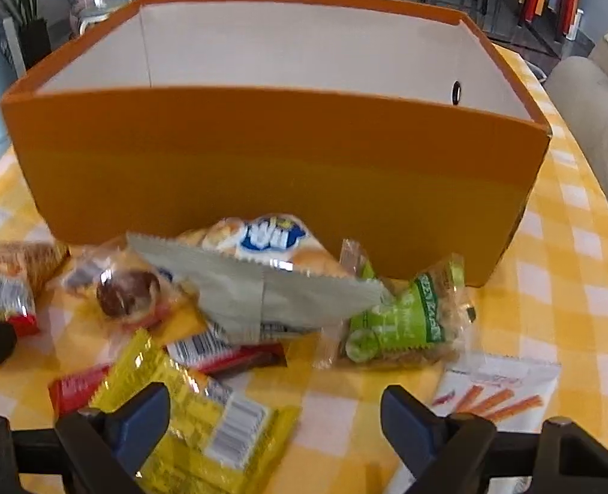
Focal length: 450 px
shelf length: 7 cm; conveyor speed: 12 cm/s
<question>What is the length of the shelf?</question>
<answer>7 cm</answer>
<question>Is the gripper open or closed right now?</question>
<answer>The gripper is open, with a wide gap between its two fingers.</answer>
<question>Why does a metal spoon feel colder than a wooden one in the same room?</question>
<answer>Metal conducts heat away from your hand faster than wood does.</answer>
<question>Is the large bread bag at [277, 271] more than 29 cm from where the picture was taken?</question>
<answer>No</answer>
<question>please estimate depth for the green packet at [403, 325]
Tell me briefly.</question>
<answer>22.2 cm from the camera.</answer>
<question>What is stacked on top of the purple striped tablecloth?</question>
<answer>The tablecloth is actually yellow and white checked, and it has a box and several snack packets on it.</answer>
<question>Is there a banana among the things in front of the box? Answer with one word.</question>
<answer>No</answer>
